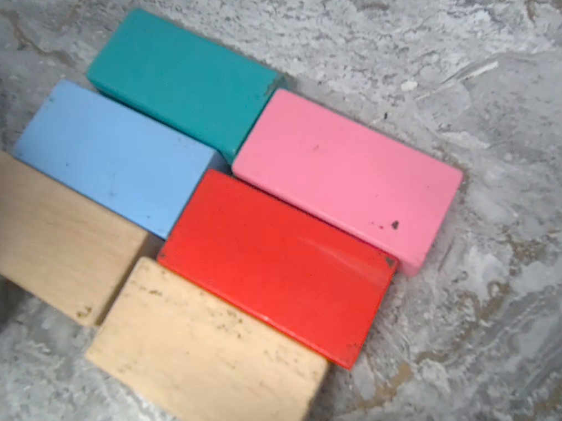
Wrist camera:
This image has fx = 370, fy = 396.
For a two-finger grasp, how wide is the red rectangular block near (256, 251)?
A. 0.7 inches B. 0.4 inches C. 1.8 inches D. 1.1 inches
D

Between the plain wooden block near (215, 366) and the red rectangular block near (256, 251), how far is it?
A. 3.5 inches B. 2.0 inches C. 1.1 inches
C

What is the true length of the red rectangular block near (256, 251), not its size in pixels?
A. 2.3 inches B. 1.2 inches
A

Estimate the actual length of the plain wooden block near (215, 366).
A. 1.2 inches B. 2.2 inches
B

